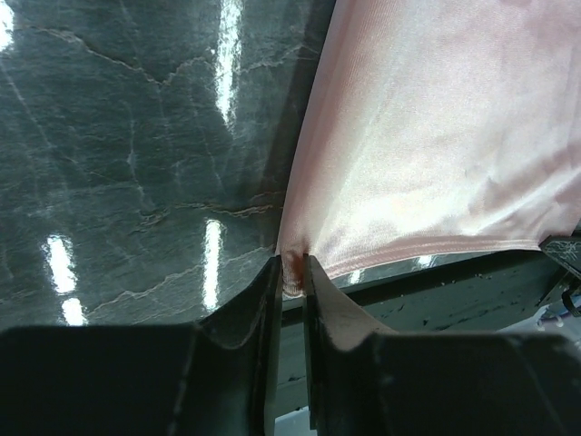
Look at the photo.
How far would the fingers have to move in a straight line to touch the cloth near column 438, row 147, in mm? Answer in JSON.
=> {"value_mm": 90}
